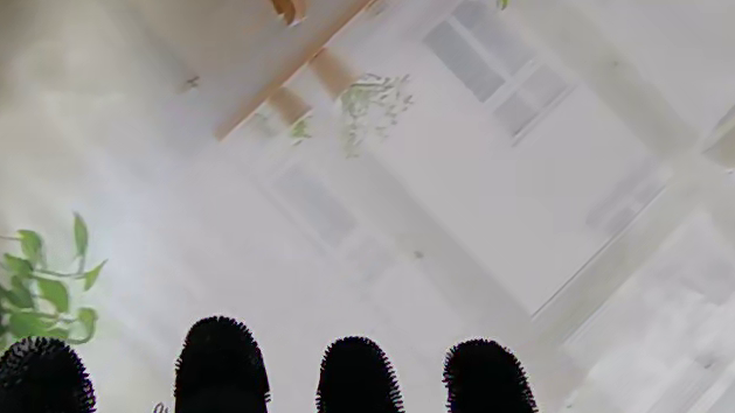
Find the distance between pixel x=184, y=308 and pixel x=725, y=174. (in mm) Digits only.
594
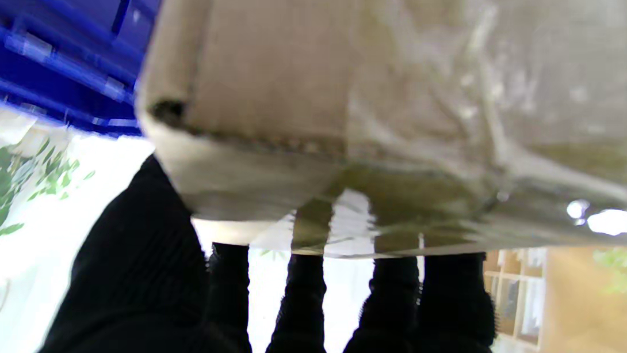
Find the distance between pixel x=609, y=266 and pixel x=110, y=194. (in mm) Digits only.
1097
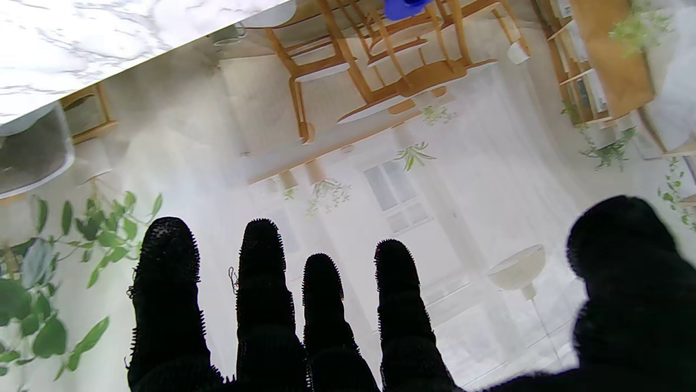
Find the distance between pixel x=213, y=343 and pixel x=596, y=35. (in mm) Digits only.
1128
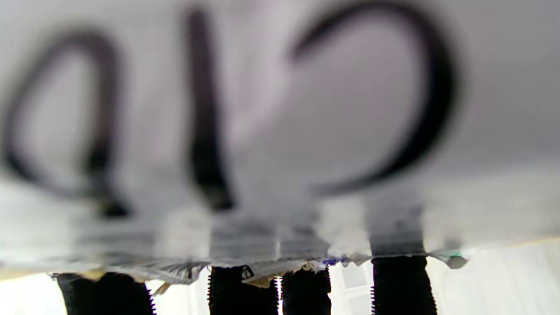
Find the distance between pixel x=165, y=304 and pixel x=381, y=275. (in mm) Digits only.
469
